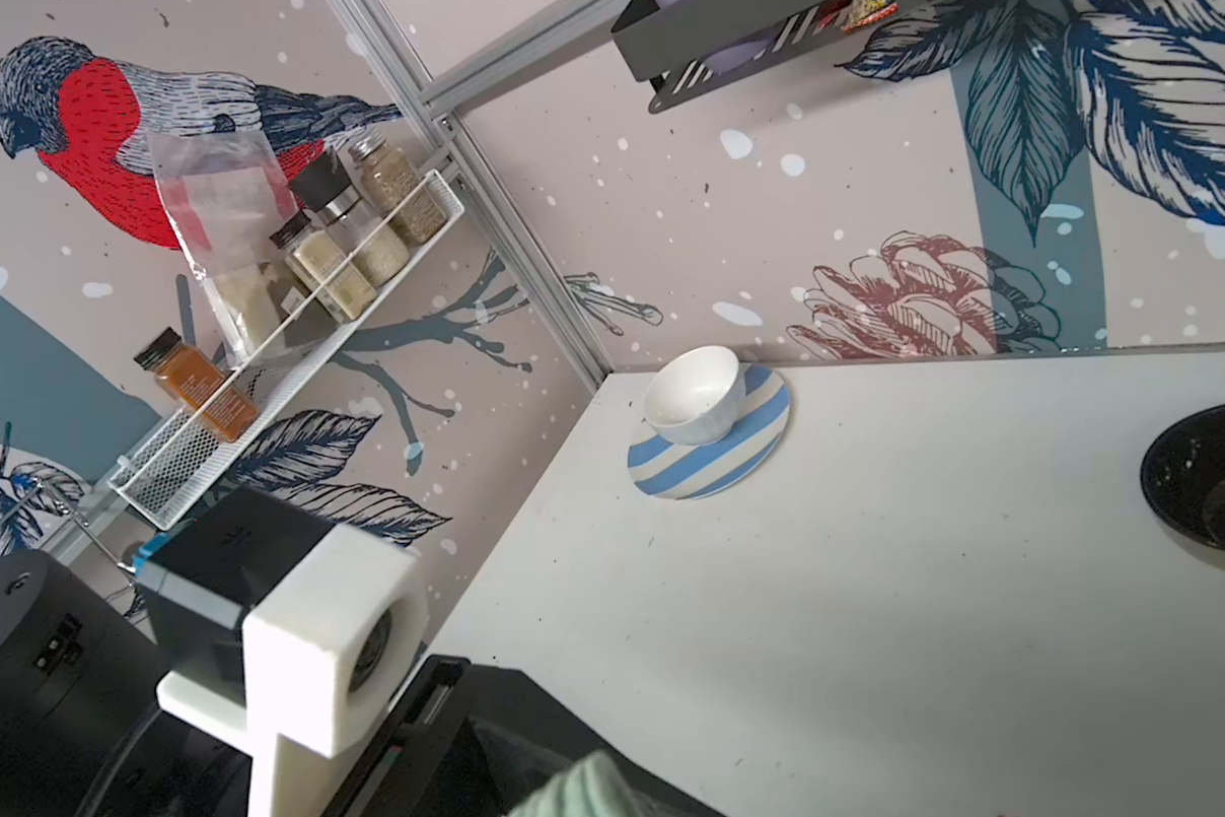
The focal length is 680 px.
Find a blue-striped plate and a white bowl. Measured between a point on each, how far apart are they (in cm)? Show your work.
Blue-striped plate: at (679, 472), depth ≈ 77.6 cm
White bowl: at (693, 380), depth ≈ 79.6 cm
Difference across the image ≈ 10.2 cm
Depth difference = 79.6 − 77.6 = 2.0 cm
Total distance = √(difference across the image² + depth difference²) = √(10.2² + 2.0²) = 10.4 cm
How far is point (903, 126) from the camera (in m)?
0.597
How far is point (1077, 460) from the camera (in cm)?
53.8
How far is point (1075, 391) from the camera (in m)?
0.577
